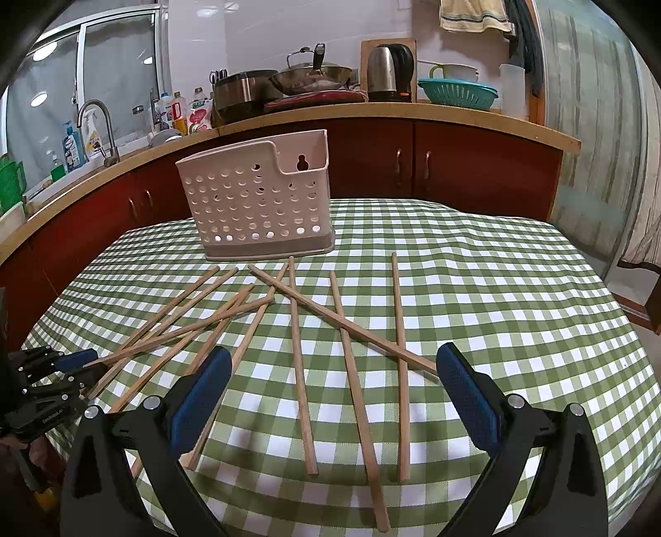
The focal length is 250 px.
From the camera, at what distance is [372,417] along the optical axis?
0.15 meters

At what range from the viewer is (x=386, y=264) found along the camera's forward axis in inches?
11.18

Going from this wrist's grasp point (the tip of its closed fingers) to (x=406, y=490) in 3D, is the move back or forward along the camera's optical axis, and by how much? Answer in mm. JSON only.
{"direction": "back", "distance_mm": 25}

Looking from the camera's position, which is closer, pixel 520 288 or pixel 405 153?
pixel 520 288

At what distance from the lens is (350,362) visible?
18.3cm

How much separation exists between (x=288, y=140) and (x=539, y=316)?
0.35 meters

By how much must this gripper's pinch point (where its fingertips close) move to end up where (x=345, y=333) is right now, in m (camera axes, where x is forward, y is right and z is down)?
(0.080, 0.010, 0.009)

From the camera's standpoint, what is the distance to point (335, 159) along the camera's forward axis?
0.65m

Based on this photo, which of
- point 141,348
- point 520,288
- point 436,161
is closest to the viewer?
point 141,348

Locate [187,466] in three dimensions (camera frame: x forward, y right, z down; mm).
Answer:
(115, -99, 129)

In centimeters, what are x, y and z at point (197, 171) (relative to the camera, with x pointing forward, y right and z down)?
(25.1, -16.0, -12.8)

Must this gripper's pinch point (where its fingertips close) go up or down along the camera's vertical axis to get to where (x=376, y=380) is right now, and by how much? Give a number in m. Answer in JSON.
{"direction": "down", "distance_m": 0.036}

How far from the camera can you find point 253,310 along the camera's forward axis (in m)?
0.24

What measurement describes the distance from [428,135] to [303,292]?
489 mm

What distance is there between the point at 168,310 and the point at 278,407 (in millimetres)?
184

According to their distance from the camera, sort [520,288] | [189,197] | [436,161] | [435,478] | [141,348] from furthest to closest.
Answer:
[436,161] > [189,197] > [520,288] > [141,348] > [435,478]

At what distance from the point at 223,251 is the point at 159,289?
4.20 inches

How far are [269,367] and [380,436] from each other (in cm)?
10.0

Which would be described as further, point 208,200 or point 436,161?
point 436,161

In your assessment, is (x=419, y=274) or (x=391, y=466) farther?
(x=419, y=274)

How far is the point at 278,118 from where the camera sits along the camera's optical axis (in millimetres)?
638

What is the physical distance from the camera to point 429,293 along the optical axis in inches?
9.40

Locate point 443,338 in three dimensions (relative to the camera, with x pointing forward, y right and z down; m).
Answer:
(0.193, 0.093, 0.050)

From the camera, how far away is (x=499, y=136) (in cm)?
39.9

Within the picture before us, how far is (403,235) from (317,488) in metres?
0.31

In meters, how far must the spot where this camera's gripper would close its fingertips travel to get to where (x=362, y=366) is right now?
0.07

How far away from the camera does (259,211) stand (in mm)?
279
